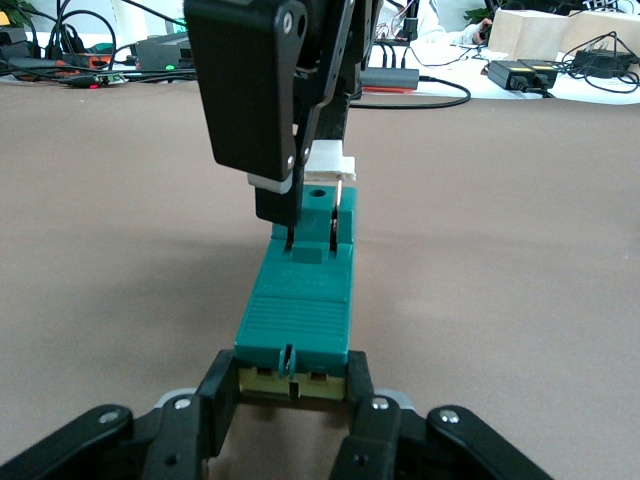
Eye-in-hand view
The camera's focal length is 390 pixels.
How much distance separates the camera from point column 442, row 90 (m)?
0.604 meters
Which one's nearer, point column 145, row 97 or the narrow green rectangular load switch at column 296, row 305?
The narrow green rectangular load switch at column 296, row 305
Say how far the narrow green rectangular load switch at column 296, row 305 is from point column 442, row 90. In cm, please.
55.4 centimeters
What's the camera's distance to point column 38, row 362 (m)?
0.171 meters
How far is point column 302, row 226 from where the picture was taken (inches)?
7.5 inches
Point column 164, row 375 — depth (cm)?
16.7 centimeters
